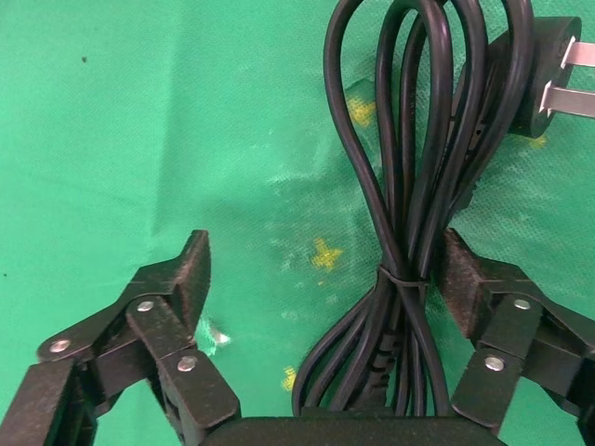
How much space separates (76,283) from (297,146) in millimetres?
154

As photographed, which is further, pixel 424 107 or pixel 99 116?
pixel 99 116

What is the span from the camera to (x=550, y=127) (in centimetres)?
14.2

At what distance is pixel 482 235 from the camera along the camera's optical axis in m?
0.155

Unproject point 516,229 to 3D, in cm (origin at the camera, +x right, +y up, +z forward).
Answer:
(8.2, -0.3, 15.1)

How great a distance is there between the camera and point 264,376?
19.7 cm

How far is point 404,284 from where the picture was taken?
0.455 feet

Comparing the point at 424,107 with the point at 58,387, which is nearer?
the point at 58,387

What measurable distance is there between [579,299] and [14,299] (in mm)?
297

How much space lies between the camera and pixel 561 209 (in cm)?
14.5

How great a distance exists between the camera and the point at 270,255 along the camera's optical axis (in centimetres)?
18.4

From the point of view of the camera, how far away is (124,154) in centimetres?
20.3

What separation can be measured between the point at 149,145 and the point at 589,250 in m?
0.191

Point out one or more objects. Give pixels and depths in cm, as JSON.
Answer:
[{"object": "plug", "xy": [545, 80], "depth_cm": 11.3}]

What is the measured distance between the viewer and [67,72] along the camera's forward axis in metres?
0.206

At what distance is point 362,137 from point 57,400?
5.13 inches

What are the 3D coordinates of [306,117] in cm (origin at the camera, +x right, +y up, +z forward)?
(0.4, 4.4, 16.8)

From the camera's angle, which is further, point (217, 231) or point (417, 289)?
point (217, 231)
